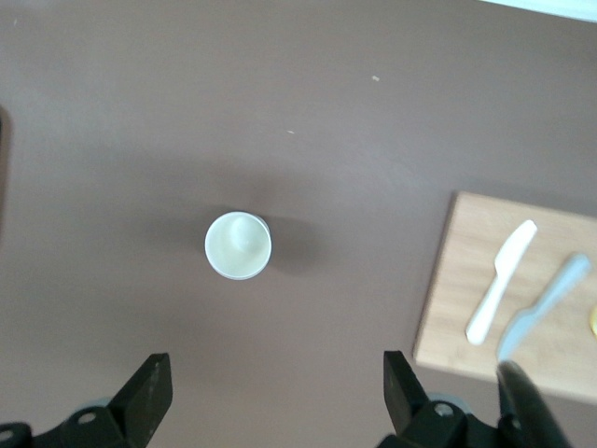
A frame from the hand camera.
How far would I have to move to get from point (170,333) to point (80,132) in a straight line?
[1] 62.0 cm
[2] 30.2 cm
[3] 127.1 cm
2
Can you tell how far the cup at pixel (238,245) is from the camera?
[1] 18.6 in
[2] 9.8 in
1
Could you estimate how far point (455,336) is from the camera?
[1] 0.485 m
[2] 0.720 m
1
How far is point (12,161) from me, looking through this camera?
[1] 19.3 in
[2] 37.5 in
1
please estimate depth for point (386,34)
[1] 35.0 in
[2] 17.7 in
2
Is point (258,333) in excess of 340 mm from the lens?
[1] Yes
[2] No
1
